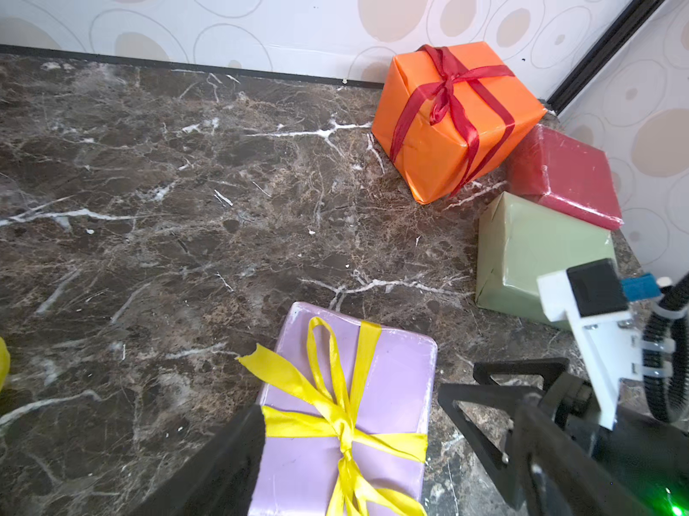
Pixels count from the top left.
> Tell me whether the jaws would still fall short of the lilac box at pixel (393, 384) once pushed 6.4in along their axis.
no
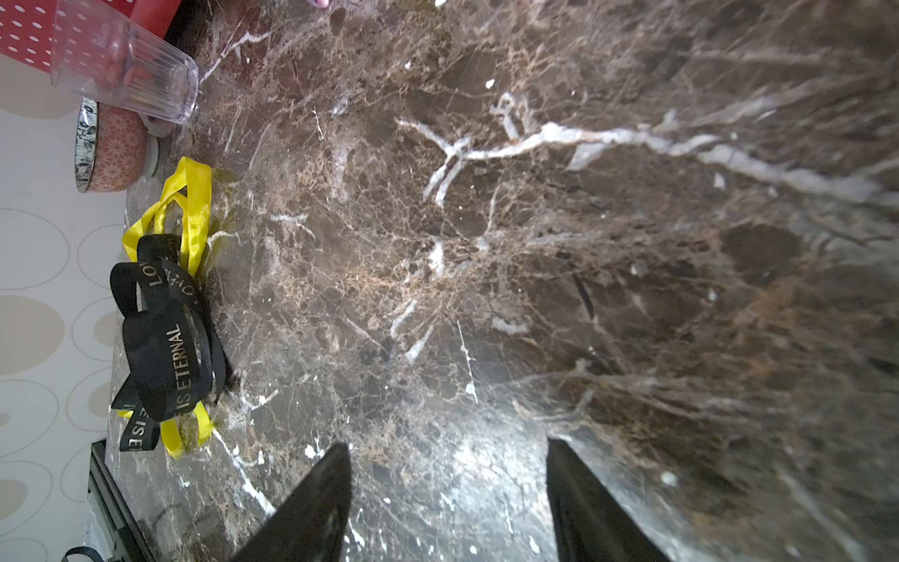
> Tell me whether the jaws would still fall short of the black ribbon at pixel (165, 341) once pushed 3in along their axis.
yes
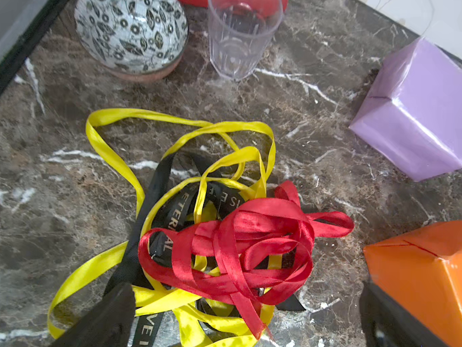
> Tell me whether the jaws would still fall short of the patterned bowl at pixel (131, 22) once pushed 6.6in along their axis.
yes
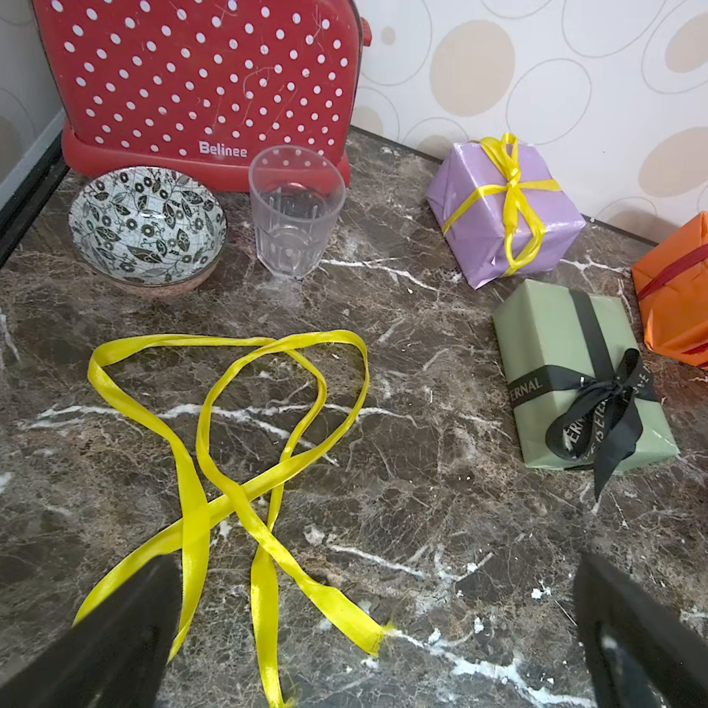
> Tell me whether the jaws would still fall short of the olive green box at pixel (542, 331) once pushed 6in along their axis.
yes
